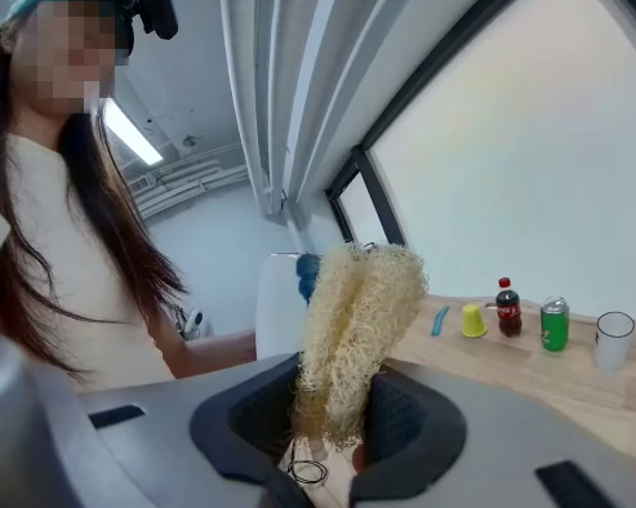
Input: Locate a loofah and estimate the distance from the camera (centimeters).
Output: (347, 333), 8.5 centimeters
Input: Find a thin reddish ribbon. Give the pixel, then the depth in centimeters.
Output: I don't see any thin reddish ribbon in this image.
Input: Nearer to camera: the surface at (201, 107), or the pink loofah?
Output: I don't see any pink loofah in this image.
